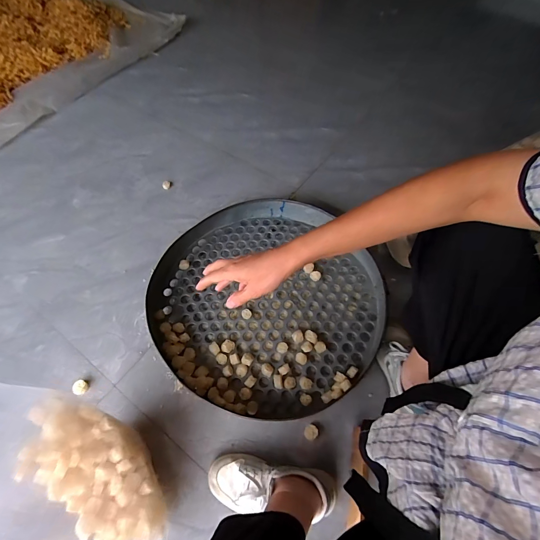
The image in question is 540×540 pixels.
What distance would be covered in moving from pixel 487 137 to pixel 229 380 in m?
1.262

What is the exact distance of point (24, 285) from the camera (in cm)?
84.3

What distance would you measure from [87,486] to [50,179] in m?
0.958

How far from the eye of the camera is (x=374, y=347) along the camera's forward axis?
70.8cm

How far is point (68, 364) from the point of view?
0.740 m

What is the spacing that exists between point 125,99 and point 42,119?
0.327m

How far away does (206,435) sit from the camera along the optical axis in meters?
0.673

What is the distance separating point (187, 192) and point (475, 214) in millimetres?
874

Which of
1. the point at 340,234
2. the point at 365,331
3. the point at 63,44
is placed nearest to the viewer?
the point at 340,234

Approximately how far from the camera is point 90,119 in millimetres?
1203

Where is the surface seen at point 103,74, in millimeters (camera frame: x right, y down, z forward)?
(-730, -857, 1339)

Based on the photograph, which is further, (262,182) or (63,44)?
(63,44)

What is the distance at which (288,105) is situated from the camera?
1.574 meters

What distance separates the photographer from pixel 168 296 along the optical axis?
2.696 feet

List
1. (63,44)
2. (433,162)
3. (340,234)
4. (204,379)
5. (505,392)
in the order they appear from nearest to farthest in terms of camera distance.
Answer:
1. (505,392)
2. (340,234)
3. (204,379)
4. (433,162)
5. (63,44)

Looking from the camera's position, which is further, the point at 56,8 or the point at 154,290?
the point at 56,8

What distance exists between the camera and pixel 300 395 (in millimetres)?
705

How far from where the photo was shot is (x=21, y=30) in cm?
150.3

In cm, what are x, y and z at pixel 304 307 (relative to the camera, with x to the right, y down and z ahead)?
(9.1, 9.9, 80.9)

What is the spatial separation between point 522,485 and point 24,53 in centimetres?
203.2

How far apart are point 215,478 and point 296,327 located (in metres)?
0.367

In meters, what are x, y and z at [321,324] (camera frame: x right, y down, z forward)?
(0.134, 0.140, 0.792)

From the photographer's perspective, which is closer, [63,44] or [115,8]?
[63,44]
